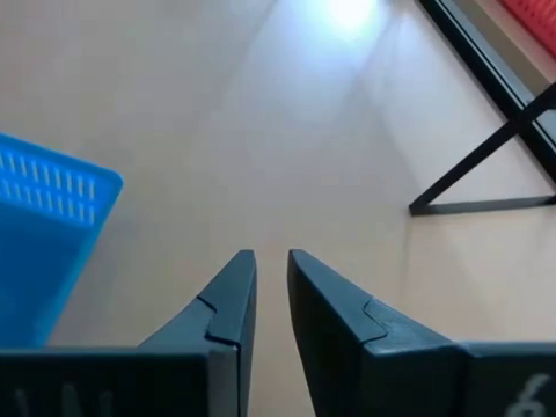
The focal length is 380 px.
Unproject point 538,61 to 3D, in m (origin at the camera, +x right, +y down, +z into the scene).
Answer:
(0.166, -0.094, 0.254)

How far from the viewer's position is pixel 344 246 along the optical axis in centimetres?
31.6

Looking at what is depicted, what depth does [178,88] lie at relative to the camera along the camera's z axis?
1.173 ft

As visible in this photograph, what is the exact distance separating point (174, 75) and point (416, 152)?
0.26 m

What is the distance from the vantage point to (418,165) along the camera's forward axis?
40.2cm

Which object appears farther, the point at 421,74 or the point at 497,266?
the point at 421,74

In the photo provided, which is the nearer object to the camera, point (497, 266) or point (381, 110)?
point (497, 266)

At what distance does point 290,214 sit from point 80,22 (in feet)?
0.96

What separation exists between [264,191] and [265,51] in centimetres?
20.5

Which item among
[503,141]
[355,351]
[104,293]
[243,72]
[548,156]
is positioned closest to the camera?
[355,351]

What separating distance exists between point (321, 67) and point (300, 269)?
40.6 centimetres

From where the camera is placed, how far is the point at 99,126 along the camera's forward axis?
303 millimetres

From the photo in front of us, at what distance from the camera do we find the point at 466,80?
0.54 meters

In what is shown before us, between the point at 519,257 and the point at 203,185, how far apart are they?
0.993ft

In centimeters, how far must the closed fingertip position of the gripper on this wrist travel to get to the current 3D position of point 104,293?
17.1

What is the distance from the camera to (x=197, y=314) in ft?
0.22

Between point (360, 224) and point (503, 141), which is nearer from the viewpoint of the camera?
point (503, 141)

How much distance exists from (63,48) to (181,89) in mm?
119

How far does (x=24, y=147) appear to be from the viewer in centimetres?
21.7

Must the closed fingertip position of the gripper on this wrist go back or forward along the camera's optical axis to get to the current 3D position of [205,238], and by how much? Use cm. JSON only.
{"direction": "forward", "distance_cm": 16.9}

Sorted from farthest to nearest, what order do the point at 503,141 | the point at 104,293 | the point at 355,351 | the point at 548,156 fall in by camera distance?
the point at 548,156, the point at 503,141, the point at 104,293, the point at 355,351

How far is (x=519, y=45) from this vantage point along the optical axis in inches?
10.33

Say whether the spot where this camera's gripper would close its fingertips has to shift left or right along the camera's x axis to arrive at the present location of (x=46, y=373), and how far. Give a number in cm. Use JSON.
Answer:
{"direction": "left", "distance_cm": 2.2}

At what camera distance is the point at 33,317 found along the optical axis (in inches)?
8.32

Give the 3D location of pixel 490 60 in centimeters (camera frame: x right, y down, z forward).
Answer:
(30.0, -21.0, 55.7)

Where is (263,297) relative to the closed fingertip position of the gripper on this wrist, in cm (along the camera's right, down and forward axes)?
(-1.2, 4.4, 15.9)

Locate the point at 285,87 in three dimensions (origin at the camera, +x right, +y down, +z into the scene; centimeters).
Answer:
(0.7, -13.1, 41.0)
